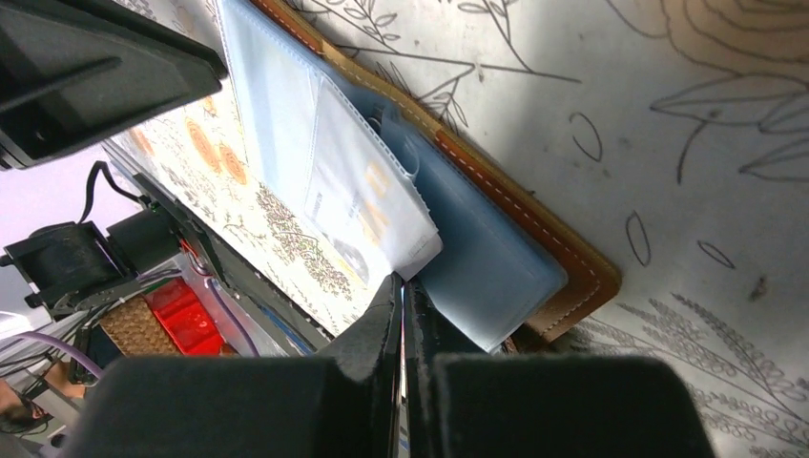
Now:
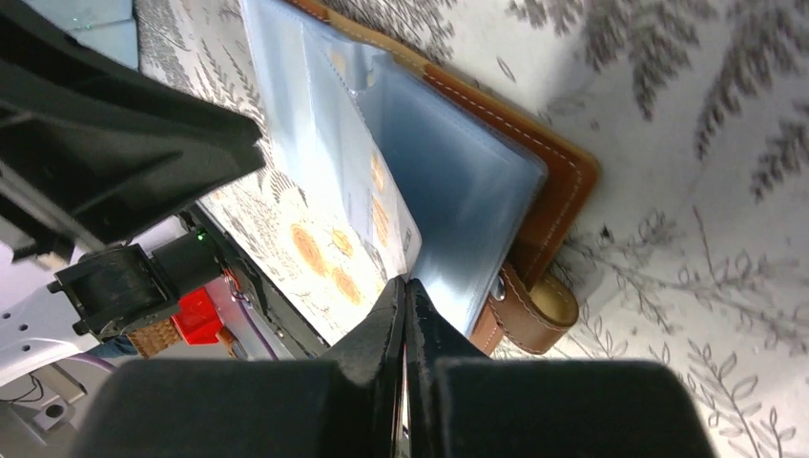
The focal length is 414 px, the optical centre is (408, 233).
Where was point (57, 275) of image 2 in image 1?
[8, 248]
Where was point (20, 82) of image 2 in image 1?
out of view
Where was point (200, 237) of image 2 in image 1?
[155, 210]
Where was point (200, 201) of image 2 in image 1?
[153, 177]
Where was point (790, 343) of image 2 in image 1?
out of view
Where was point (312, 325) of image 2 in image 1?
[248, 261]
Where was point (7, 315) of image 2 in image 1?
out of view
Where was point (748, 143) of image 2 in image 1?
out of view
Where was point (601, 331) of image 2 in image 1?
out of view
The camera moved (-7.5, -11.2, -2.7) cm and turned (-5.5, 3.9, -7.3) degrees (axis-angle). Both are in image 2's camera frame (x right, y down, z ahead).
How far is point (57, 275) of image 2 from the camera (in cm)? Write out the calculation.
In image 1: (8, 248)
Lens distortion: small
With the camera's turn undone = (8, 248) rotated by (5.5, -3.9, 7.3) degrees = (-50, 151)
Shift in y = 151 - 275 = -124 px
Pixels from centre = 151 - 233 = -82 px
Depth = (focal length × move down - pixels from centre × move ahead) / shift = (414 × (-11.2) - (-82) × (-2.7)) / (-124) = (-4636.8 - 221.4) / (-124) = -4858.2 / (-124) = 39.2 cm
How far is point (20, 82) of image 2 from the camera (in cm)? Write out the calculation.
In image 1: out of view, so can't triangulate
Depth by eye ≈ 13.9 cm
